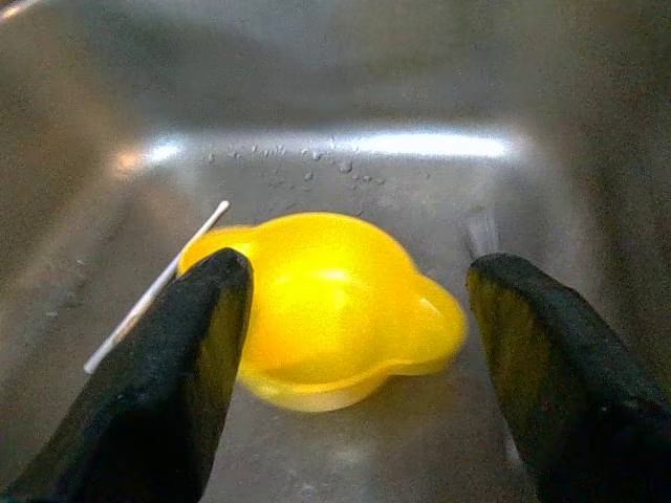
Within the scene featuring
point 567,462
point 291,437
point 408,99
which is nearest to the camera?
point 567,462

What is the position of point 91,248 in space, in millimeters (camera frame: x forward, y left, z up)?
(321, 187, -2)

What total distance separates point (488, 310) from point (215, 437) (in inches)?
2.45

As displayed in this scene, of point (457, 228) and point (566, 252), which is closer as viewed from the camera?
point (566, 252)

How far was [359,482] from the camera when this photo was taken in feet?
0.671

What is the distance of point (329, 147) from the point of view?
0.315m

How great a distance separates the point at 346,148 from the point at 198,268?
0.242 meters

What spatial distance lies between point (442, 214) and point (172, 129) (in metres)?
0.224

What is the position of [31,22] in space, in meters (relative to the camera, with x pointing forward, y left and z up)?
(0.276, 0.200, 0.147)

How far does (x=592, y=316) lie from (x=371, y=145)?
0.254 m

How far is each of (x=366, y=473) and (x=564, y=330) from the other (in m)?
0.171

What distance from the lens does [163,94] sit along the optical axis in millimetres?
319

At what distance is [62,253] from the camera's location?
1.026ft

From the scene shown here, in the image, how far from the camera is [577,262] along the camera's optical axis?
22.7 centimetres

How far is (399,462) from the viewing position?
205 millimetres

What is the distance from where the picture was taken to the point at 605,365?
0.205 ft

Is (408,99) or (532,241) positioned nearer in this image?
(532,241)

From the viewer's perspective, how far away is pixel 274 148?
0.326 m

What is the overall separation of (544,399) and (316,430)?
0.571ft

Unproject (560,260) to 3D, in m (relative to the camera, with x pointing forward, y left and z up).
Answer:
(0.235, -0.127, -0.008)

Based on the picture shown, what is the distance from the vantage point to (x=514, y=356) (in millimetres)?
82

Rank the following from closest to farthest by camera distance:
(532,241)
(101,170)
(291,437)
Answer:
(291,437) → (532,241) → (101,170)

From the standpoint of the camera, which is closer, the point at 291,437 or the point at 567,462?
the point at 567,462
